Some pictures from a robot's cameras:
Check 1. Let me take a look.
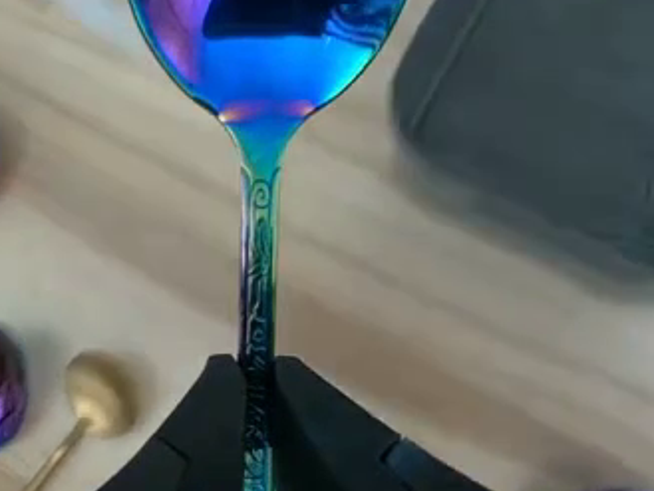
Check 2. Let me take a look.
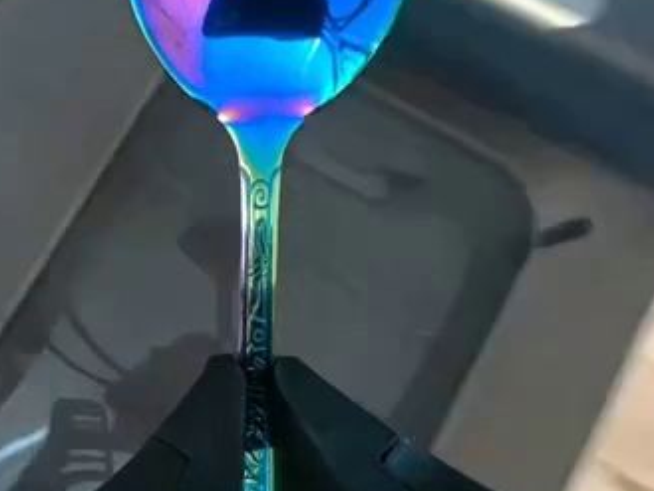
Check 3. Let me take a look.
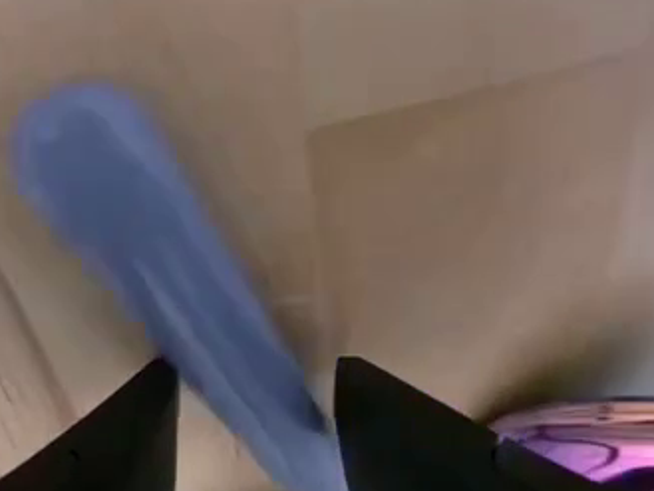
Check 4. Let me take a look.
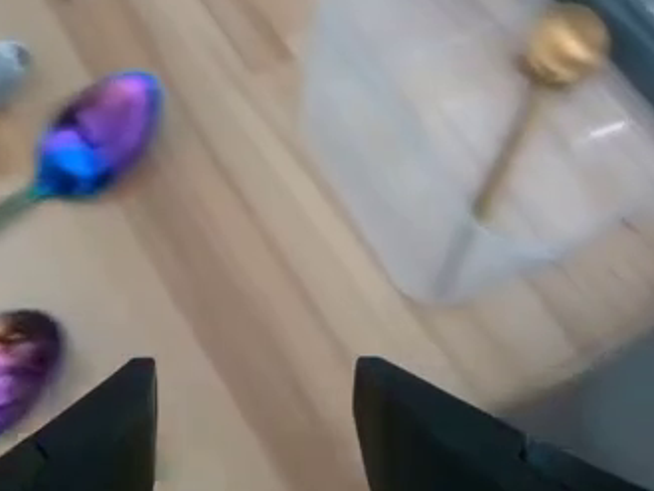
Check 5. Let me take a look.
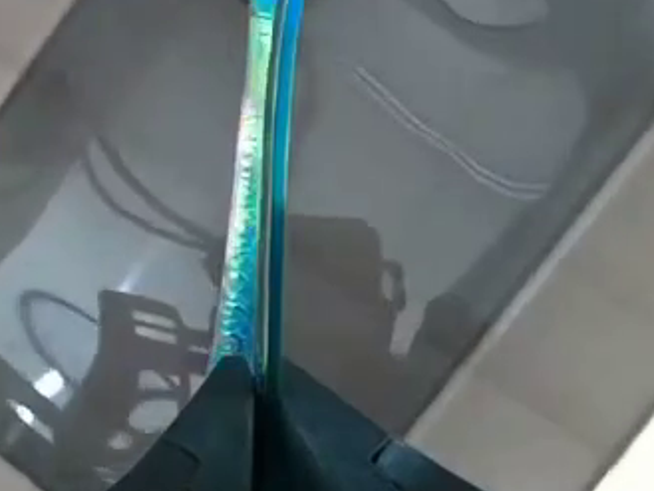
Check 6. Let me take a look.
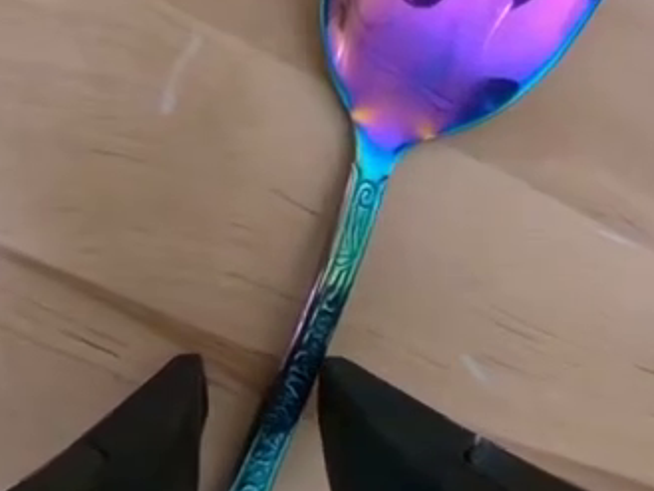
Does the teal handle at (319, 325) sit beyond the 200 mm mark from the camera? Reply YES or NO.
NO.
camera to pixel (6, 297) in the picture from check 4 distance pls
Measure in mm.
247 mm.
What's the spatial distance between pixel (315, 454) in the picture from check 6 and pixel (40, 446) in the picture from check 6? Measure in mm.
42 mm.
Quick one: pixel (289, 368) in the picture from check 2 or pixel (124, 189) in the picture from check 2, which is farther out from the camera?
Pixel (124, 189) in the picture from check 2.
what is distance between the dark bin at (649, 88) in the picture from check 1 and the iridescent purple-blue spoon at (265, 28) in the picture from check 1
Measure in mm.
241 mm.
